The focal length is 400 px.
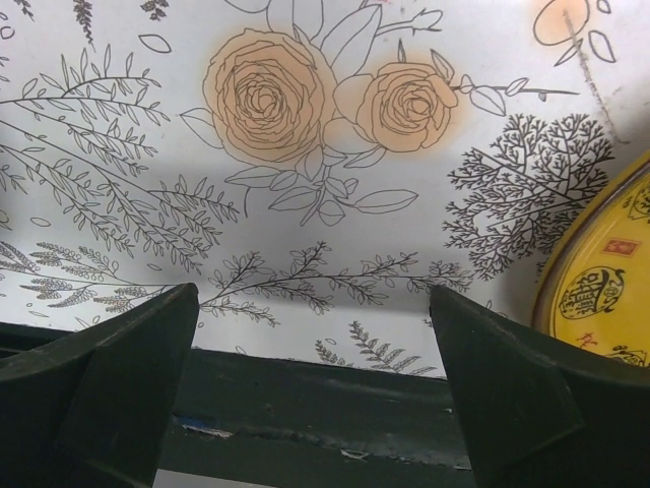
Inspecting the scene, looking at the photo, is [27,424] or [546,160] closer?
[27,424]

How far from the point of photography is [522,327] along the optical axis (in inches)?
3.97

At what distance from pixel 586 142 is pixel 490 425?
0.084 metres

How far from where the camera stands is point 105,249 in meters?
0.160

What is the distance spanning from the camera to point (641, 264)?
129 mm

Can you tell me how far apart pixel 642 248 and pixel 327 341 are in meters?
0.117

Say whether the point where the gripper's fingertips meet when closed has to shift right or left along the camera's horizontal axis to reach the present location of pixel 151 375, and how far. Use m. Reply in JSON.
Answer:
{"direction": "left", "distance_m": 0.045}

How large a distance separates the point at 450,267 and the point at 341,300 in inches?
1.71

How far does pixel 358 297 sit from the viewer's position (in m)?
0.157

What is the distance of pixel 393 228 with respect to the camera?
0.138 m

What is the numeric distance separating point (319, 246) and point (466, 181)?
55 millimetres

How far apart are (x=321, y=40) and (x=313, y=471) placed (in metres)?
0.226

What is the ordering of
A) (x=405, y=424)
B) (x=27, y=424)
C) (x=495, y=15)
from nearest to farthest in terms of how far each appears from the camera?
(x=27, y=424) → (x=495, y=15) → (x=405, y=424)

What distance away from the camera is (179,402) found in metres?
0.214

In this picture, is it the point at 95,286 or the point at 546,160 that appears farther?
the point at 95,286

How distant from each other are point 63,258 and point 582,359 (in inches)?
7.19

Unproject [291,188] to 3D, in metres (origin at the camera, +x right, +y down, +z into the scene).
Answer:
(-0.008, -0.020, 0.135)

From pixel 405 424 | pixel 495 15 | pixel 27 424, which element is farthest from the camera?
pixel 405 424

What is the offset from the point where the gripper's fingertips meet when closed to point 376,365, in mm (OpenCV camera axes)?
(28, 34, 28)

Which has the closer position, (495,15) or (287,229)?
(495,15)

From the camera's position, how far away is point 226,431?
0.732 feet

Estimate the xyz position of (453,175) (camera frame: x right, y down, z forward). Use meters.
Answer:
(0.043, -0.023, 0.125)

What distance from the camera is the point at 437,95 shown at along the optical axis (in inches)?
4.43

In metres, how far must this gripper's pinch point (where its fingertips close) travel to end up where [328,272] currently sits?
0.011

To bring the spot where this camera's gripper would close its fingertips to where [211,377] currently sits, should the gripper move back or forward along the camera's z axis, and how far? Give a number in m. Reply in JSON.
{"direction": "forward", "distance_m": 0.050}

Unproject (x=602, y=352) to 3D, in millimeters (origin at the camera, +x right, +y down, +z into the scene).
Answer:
(108, 40, 149)

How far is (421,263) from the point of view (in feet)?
0.474
